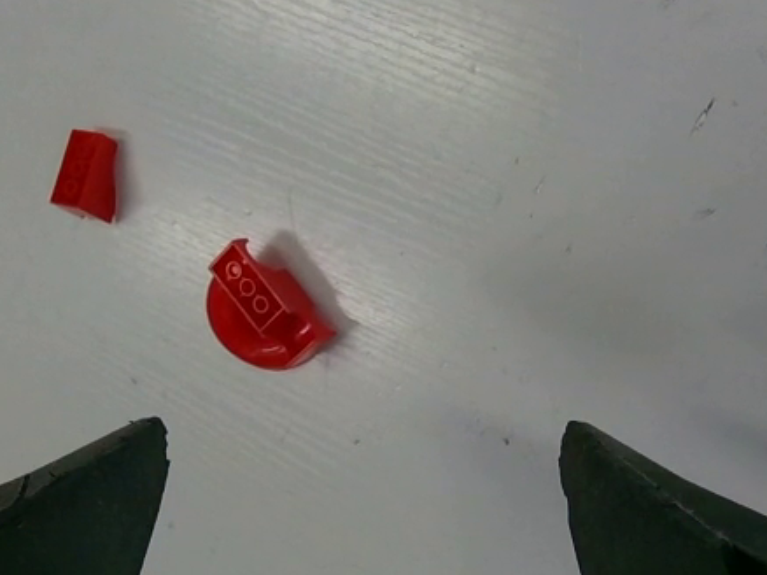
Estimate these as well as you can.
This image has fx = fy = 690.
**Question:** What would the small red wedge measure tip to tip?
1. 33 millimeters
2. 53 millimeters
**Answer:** 1

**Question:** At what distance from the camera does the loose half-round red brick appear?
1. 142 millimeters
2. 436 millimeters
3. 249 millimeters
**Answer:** 3

